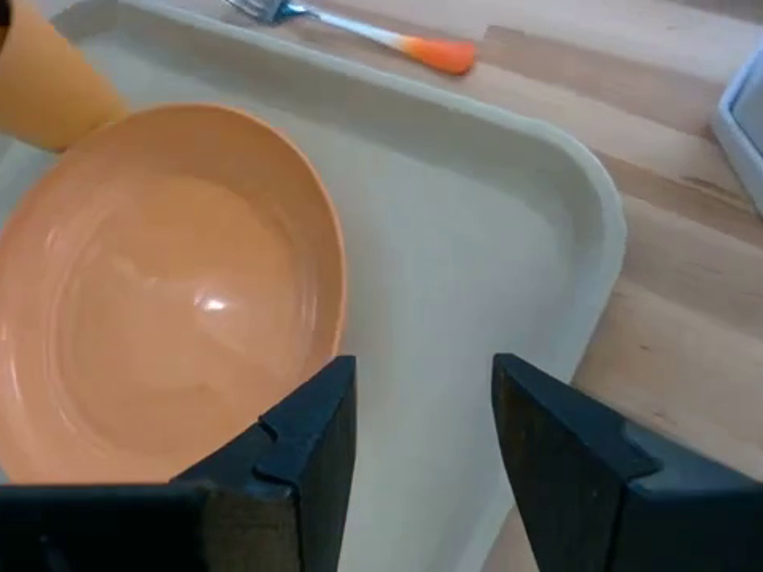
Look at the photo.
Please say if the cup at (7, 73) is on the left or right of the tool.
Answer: left
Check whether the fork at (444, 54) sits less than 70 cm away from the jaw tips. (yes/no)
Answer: yes
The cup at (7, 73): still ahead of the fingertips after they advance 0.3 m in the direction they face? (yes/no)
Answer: no
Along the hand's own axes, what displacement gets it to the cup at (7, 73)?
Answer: 21.1 cm left, 6.7 cm up, 20.2 cm forward
